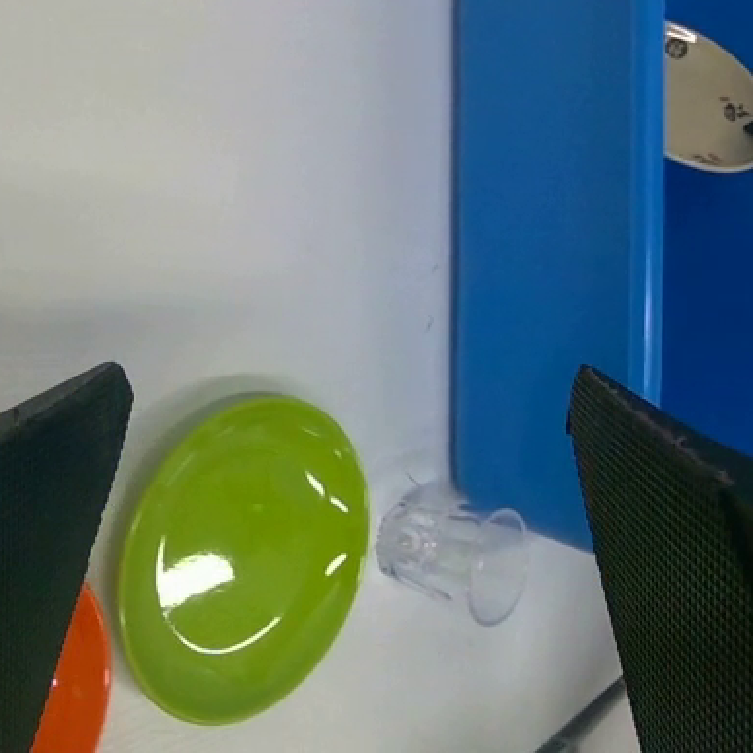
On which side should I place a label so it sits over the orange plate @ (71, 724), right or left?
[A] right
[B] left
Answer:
[B] left
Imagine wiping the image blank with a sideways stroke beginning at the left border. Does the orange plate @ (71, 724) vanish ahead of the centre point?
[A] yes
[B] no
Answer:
[A] yes
